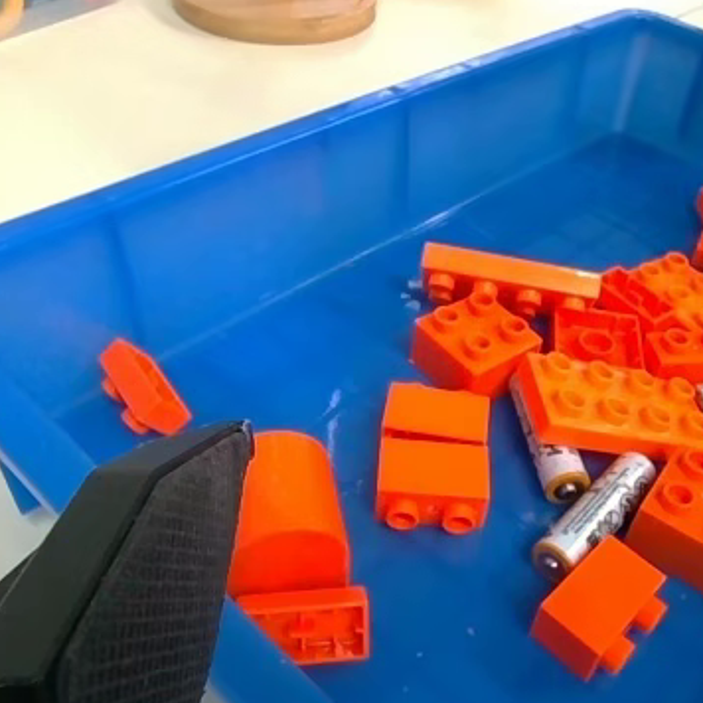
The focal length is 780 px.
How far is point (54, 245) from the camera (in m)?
0.205
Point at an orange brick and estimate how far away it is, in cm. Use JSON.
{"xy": [587, 621], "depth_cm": 18.8}
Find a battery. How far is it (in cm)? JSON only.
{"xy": [617, 492], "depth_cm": 21.7}
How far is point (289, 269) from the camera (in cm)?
27.8
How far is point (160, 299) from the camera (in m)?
0.241
